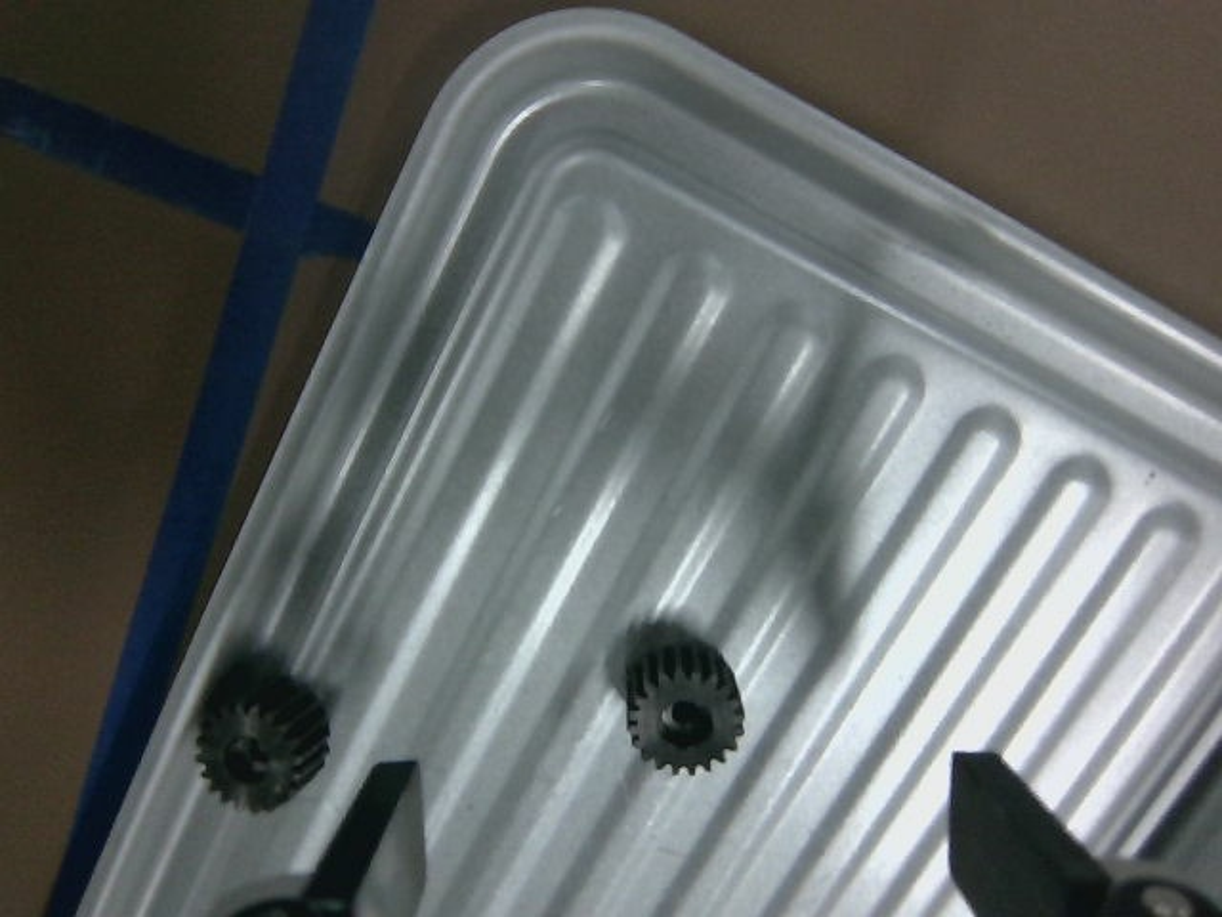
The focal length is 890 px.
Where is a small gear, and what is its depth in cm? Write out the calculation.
Pixel: (684, 705)
Edge pixels: (685, 642), (685, 767)
Size in pixels = 767 - 642 = 125 px
Actual size: about 2.2 cm
Distance from the camera = focal length * actual size / size in pixels = 890 * 2.2 / 125 = 15.7 cm
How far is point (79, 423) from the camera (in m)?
0.16
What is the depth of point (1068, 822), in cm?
17.8
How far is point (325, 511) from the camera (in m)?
0.16
